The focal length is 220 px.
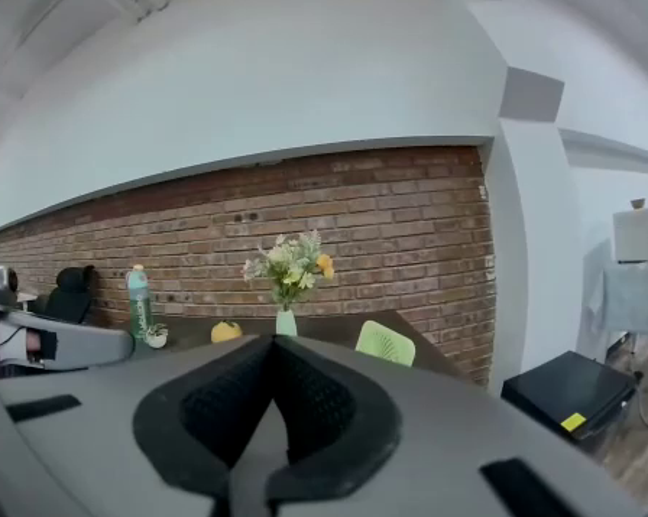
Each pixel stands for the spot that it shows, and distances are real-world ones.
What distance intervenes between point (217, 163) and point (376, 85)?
739 mm

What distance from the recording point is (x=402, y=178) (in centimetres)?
90.3

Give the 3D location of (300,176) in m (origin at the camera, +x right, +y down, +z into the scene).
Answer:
(-0.095, -0.349, 0.888)

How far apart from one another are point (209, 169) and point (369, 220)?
2.369 feet

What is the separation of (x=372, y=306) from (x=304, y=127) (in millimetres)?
769

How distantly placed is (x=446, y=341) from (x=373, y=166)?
834 mm

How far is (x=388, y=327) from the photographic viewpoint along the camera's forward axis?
758 millimetres

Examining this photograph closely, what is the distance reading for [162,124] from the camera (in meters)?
0.712

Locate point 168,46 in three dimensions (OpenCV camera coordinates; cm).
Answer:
(-80.9, -118.0, 67.2)

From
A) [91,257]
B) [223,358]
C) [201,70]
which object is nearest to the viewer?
[223,358]

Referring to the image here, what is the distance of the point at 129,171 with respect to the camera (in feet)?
2.368

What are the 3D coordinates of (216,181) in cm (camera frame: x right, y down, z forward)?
(-48.7, -35.3, 87.6)

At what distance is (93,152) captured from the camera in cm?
70.0

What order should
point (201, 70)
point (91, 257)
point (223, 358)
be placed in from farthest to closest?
point (91, 257)
point (201, 70)
point (223, 358)

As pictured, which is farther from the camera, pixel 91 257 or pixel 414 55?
pixel 91 257

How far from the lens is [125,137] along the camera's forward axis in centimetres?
70.6

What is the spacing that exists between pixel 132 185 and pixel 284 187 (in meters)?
0.775

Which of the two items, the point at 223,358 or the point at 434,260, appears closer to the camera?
the point at 223,358

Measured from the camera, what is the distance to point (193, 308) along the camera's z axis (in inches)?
35.73

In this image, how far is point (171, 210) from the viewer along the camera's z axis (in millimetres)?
876

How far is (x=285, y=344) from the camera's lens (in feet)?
0.353

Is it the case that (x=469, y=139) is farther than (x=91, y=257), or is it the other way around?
(x=91, y=257)

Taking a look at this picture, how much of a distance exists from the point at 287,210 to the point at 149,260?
75.6cm
